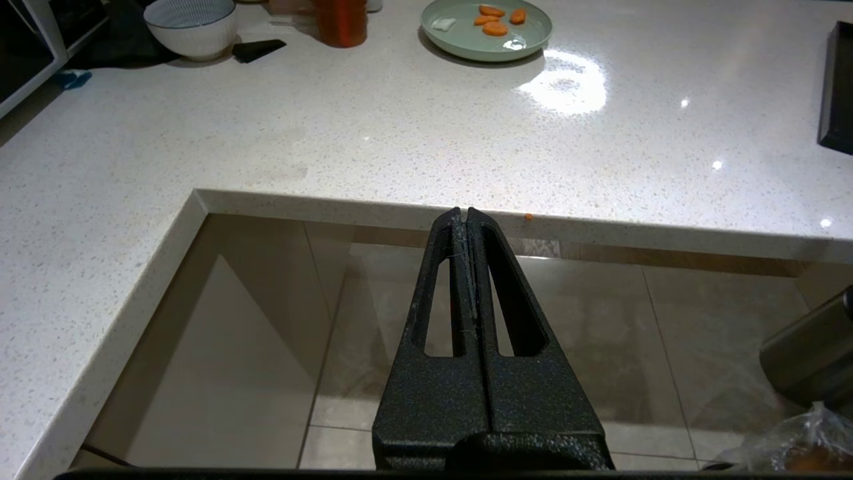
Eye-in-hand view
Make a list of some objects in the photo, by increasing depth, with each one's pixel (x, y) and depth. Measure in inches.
- black plastic object: [246, 53], 23.9 in
- green plate: [466, 40], 26.1 in
- orange carrot piece: [496, 29], 26.7 in
- clear plastic bag: [820, 439], 32.7 in
- metal trash can: [809, 361], 43.7 in

